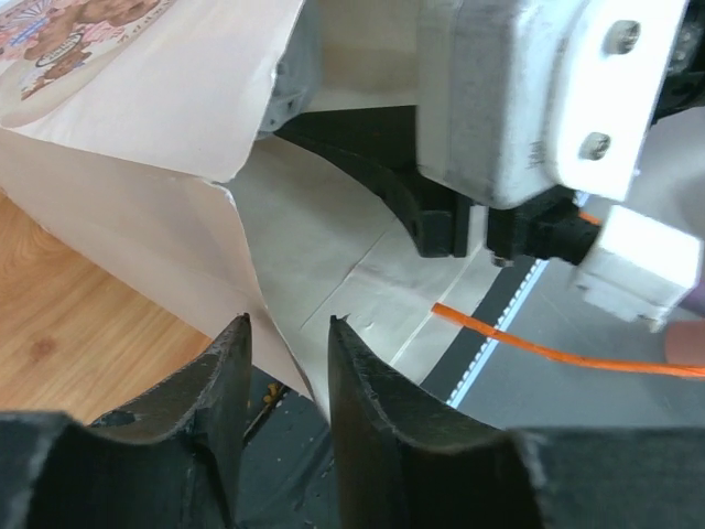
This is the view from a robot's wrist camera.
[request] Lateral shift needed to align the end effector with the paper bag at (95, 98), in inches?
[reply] Left: 2.1 inches
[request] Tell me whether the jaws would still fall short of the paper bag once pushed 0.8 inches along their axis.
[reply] Yes
